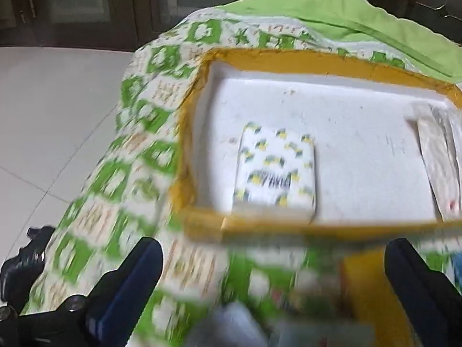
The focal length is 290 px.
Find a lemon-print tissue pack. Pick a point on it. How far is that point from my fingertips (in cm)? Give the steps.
Where the fingertips would meet: pixel (274, 234), depth ≈ 13.1 cm
Lemon-print tissue pack: pixel (276, 176), depth ≈ 19.9 cm
Forward = object depth - fingertip depth = 19.9 - 13.1 = 6.8 cm
Right of the fingertips ≈ 0.1 cm
Down from the fingertips ≈ -2.2 cm
Distance = √(forward² + right² + down²) = √(6.8² + 0.1² + (-2.2)²) = 7.1 cm
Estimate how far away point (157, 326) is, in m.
0.143
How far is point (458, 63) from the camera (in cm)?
37.7
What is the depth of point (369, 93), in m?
0.313
